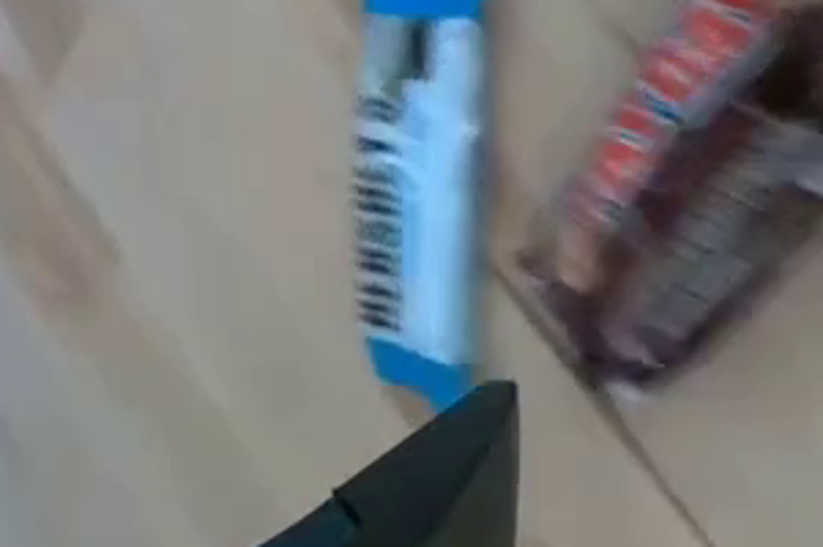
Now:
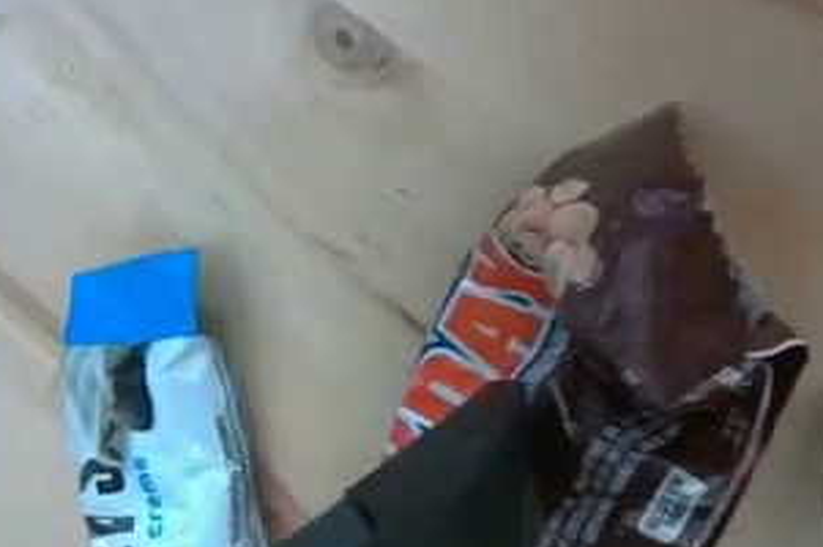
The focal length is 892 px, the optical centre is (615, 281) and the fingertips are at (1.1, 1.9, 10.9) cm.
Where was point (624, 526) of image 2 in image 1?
[793, 180]
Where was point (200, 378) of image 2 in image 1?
[464, 54]
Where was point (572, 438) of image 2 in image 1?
[754, 117]
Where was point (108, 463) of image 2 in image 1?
[387, 100]
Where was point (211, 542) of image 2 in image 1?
[452, 173]
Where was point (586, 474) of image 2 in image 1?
[765, 138]
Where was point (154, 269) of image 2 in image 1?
out of view
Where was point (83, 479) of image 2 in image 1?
[364, 109]
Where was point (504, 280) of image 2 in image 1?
[738, 0]
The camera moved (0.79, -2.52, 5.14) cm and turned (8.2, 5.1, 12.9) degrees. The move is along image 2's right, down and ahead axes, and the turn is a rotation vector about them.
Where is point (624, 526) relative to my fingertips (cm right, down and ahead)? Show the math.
Match in image 1: (793, 180)
Lens distortion: small
With the camera's turn undone = (793, 180) rotated by (-8.2, -5.1, -12.9) degrees = (699, 280)
Disparity in y = 280 - 526 = -246 px
Pixels from centre = 280 - 281 = -1 px
Depth = (focal length * move down - pixels from centre * move ahead) / disparity = (892 * (-2.52) - (-1) * 5.14) / (-246) = (-2247.84 - (-5.14)) / (-246) = -2242.7 / (-246) = 9.1 cm
Right of the camera = (x - centre x) * depth / focal length = (624 - 615) * 9.1 / 892 = 0.1 cm
Down from the camera = (y - centre y) * depth / focal length = (526 - 281) * 9.1 / 892 = 2.5 cm
From the fingertips = (right, down, depth) - fingertips = (0.1, 2.5, 9.1) - (1.1, 1.9, 10.9) = (-1.0, 0.6, -1.8) cm
Would the fingertips close on that exact spot? yes
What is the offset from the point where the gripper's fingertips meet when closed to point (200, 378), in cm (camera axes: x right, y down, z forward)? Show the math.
Match in image 1: (464, 54)
Lens distortion: small
With the camera's turn undone = (464, 54) rotated by (-8.2, -5.1, -12.9) degrees = (353, 230)
Disparity in x = 353 - 200 = 153 px
Pixels from centre = 353 - 615 = -262 px
Depth = (focal length * move right - pixels from centre * move ahead) / disparity = (892 * 0.79 - (-262) * 5.14) / 153 = (704.68 - (-1346.68)) / 153 = 2051.36 / 153 = 13.4 cm
Right of the camera = (x - centre x) * depth / focal length = (200 - 615) * 13.4 / 892 = -6.2 cm
Down from the camera = (y - centre y) * depth / focal length = (378 - 281) * 13.4 / 892 = 1.5 cm
From the fingertips = (right, down, depth) - fingertips = (-6.2, 1.5, 13.4) - (1.1, 1.9, 10.9) = (-7.3, -0.4, 2.5) cm
Would the fingertips close on that exact spot? no
